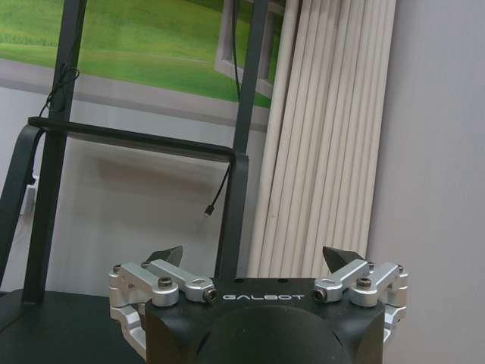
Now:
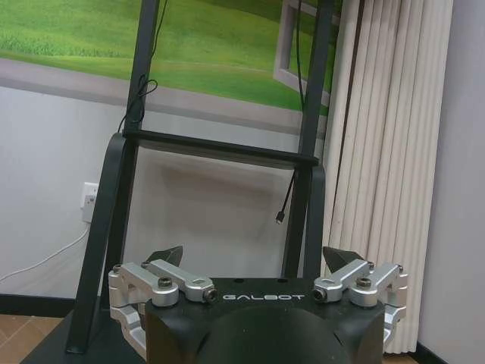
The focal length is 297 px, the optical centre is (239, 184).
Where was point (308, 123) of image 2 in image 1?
[242, 114]
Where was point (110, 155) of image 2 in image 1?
[21, 143]
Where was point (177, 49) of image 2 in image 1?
[114, 38]
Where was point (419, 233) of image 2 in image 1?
[359, 228]
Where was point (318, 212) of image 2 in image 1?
[238, 204]
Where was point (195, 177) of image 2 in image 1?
[131, 169]
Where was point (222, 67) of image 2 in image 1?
[160, 57]
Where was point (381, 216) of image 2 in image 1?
[319, 210]
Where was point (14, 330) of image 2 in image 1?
out of view
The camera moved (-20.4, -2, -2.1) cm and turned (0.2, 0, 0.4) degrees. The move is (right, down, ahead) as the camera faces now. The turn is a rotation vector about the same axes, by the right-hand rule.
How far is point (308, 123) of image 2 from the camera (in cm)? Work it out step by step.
Match in image 1: (242, 114)
Lens distortion: small
With the camera's turn undone = (242, 114) rotated by (-0.2, 0, -0.4) degrees = (242, 115)
Disparity in x = 242 - 308 = -66 px
Pixels from centre = 242 - 239 = 3 px
Depth = (focal length · move right - pixels from centre · move ahead) / disparity = (297 · (-20.4) - 3 · (-2.1)) / (-66) = (-6058.8 - (-6.3)) / (-66) = -6052.5 / (-66) = 91.7 cm
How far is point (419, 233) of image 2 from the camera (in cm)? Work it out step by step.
Match in image 1: (359, 228)
Lens distortion: small
With the camera's turn undone = (359, 228) rotated by (-0.2, 0, -0.4) degrees = (359, 228)
Disparity in x = 359 - 419 = -60 px
Pixels from centre = 359 - 239 = 120 px
Depth = (focal length · move right - pixels from centre · move ahead) / disparity = (297 · (-20.4) - 120 · (-2.1)) / (-60) = (-6058.8 - (-252)) / (-60) = -5806.8 / (-60) = 96.8 cm
